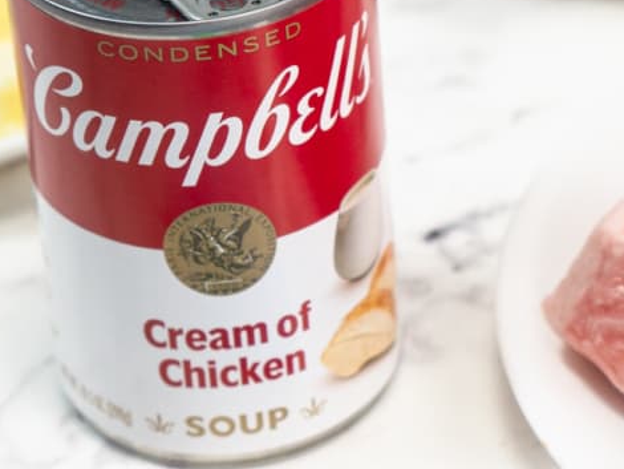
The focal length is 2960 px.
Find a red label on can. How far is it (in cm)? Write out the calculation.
Position in the image: (202, 117)
Endpoints: (31, 133), (377, 97)
Span in the image = sqrt((377 - 31)^2 + (133 - 97)^2) = 348 px
Actual span ≈ 6.3 cm
Distance = focal length * actual span / span in the image = 2960 * 6.3 / 348 = 53.6 cm
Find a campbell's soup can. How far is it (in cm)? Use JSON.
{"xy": [206, 134], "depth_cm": 52.9}
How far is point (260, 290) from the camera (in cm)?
55.1
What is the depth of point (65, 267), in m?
0.557
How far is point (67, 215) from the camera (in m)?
0.549
